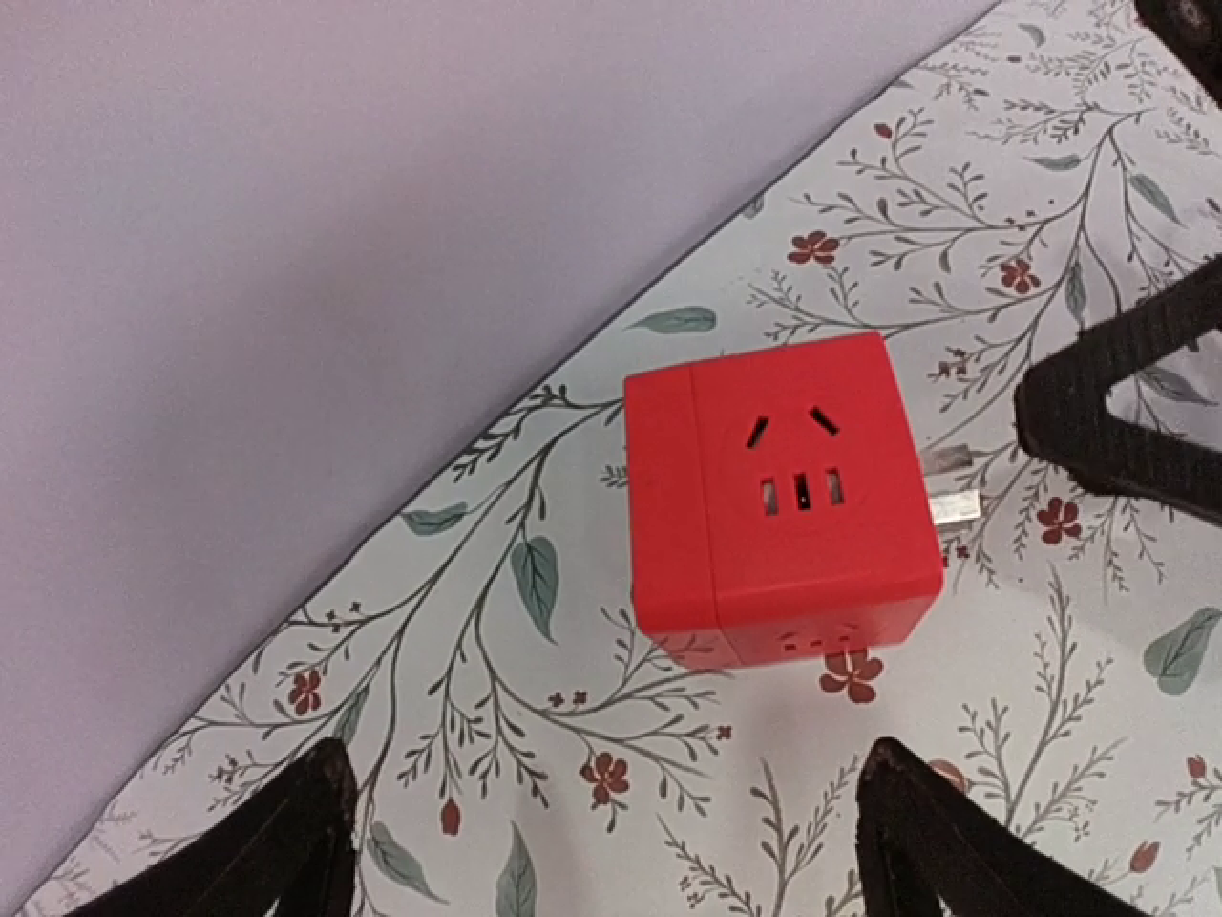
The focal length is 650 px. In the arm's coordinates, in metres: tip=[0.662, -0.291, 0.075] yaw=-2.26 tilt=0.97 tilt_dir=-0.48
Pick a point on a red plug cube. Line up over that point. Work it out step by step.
Red plug cube: at (787, 535)
Spot straight below the gripper: (686, 782)
Offset right in the picture ≈ 0.030 m
Offset up in the picture ≈ 0.043 m
Picture right, in the arm's axes = (cos(yaw), sin(yaw)) = (cos(-2.26), sin(-2.26)) = (-0.636, -0.772)
Picture up, in the arm's axes = (-sin(yaw), cos(yaw)) = (0.772, -0.636)
Move = offset right · picture right + offset up · picture up = 0.030 · (-0.636, -0.772) + 0.043 · (0.772, -0.636) = (0.014, -0.051) m
Target = tip + move = (0.662, -0.291) + (0.014, -0.051) = (0.676, -0.342) m
Length of the move = √(0.014² + (-0.051)²) = 0.053 m
Lined up to begin with (within 0.02 m)? 0.053 ≥ 0.02, so no
